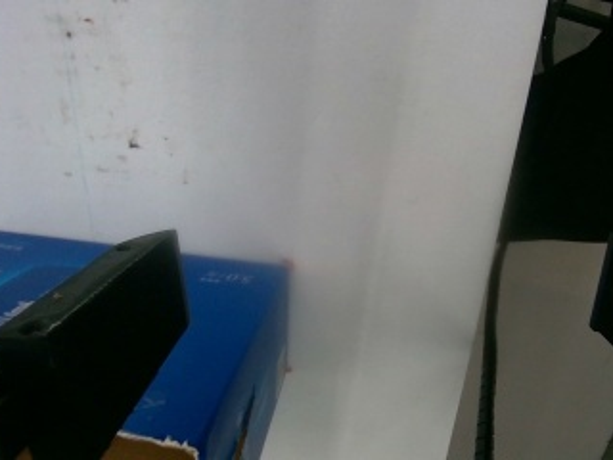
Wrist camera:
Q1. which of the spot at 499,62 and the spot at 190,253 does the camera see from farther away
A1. spot at 190,253

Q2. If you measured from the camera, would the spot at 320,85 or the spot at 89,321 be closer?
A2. spot at 89,321

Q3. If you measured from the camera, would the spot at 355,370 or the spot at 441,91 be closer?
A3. spot at 441,91

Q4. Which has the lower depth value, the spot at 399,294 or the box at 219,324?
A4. box at 219,324

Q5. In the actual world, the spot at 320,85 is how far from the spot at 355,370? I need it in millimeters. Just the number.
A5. 218

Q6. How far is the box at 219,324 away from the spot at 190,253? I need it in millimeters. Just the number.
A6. 96

